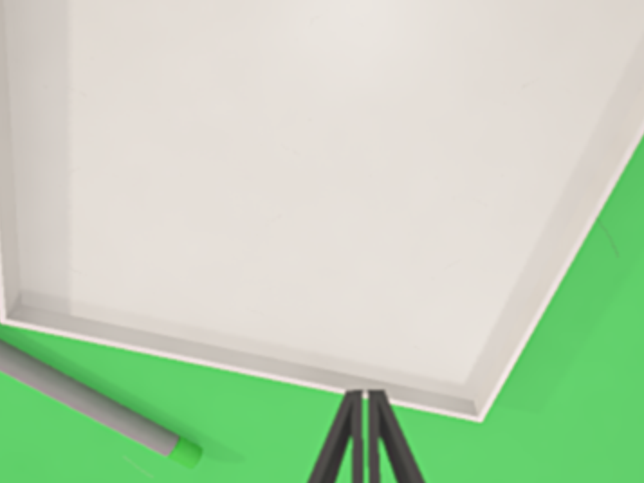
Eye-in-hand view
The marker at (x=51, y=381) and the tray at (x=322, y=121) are 168 millimeters apart.
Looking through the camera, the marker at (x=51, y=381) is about 223 millimeters away.
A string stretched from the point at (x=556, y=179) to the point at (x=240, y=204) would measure 117 millimeters.
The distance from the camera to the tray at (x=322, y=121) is 167 millimeters.
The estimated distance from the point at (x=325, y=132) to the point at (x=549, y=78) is 77 millimeters.
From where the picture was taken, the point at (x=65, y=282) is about 206 millimeters away.
